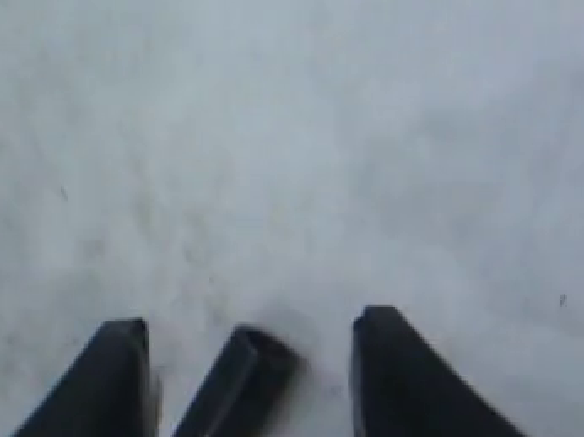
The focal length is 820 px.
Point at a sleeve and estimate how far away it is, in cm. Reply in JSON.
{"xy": [232, 404], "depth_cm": 21.4}
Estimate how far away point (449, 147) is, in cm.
21.9
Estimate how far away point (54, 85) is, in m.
0.247
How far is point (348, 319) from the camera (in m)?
0.220
